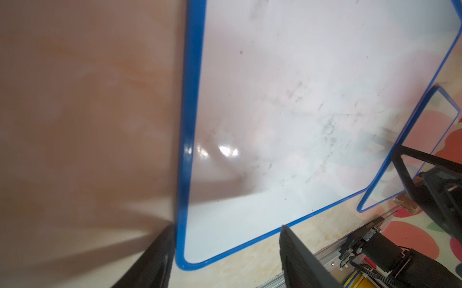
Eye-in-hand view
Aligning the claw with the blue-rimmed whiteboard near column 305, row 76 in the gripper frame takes 0.042 m to the right and 0.078 m up.
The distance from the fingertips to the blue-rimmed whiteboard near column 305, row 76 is 0.093 m.
